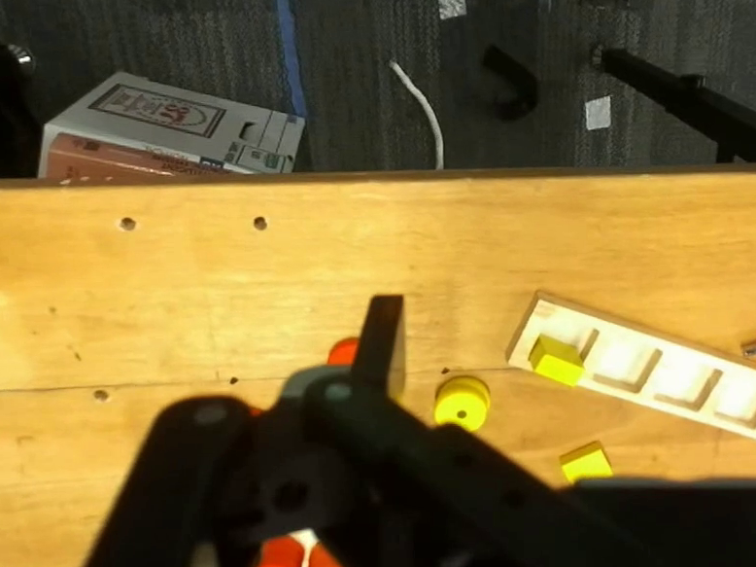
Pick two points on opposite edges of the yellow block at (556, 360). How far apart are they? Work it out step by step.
Actual span: about 3.8 cm
Opposite edges: (530, 350), (583, 371)
Span in the image = sqrt((583 - 530)^2 + (371 - 350)^2) = 57 px
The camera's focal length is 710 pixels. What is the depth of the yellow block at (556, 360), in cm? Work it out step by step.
Depth = focal length * actual span / span in the image = 710 * 3.8 / 57 = 47.3 cm
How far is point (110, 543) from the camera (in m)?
0.083
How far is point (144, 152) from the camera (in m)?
0.955
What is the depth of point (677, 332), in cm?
50.2
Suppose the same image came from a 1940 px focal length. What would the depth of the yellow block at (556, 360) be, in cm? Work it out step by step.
Depth = focal length * actual span / span in the image = 1940 * 3.8 / 57 = 129.3 cm
